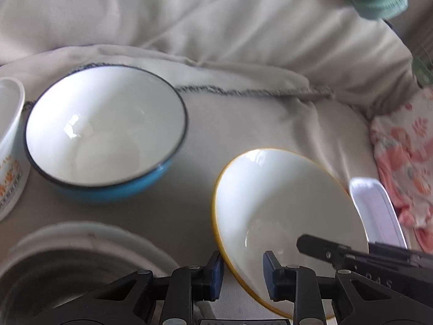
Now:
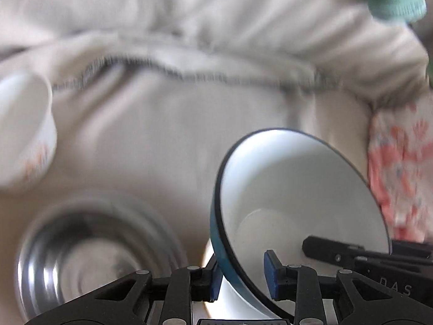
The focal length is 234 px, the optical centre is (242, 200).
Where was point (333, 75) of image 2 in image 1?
[325, 85]
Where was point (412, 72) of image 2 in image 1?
[399, 72]
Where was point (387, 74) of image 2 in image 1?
[377, 77]
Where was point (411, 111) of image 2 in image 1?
[407, 110]
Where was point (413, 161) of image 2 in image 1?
[419, 160]
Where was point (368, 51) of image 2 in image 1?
[357, 54]
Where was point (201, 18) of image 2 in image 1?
[189, 27]
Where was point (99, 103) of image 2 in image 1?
hidden
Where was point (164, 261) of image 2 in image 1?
hidden
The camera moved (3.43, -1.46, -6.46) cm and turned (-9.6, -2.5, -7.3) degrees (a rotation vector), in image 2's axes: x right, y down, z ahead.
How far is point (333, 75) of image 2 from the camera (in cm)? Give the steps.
In image 1: (325, 85)
Lens distortion: too large to triangulate
Estimated depth ≈ 51.1 cm
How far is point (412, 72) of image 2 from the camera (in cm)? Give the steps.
In image 1: (399, 72)
Lens distortion: too large to triangulate
Estimated depth ≈ 48.3 cm
